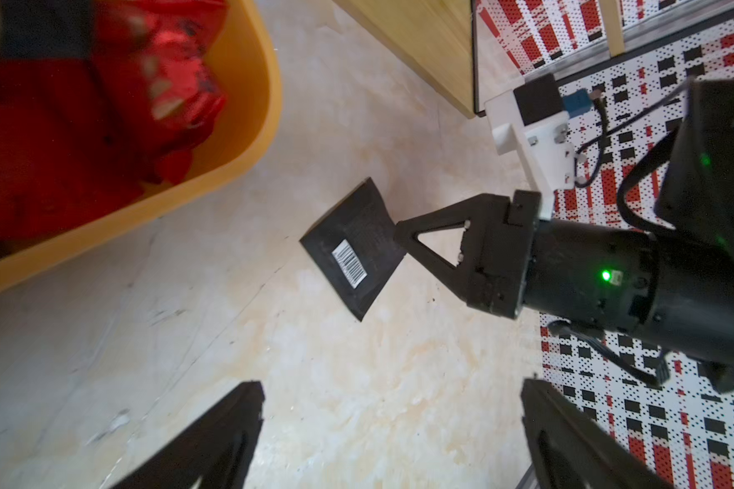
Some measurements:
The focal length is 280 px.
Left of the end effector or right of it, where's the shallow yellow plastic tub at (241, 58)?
left
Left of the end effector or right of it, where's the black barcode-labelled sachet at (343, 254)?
left
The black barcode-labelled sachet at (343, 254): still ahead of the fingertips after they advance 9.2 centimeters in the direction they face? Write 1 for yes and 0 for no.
1
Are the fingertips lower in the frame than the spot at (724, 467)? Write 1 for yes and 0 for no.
0
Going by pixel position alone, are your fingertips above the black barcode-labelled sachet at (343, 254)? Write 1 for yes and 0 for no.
0
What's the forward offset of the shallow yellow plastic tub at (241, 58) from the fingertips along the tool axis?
7.9 centimeters
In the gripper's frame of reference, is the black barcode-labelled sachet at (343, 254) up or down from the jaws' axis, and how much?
2.4 centimeters down
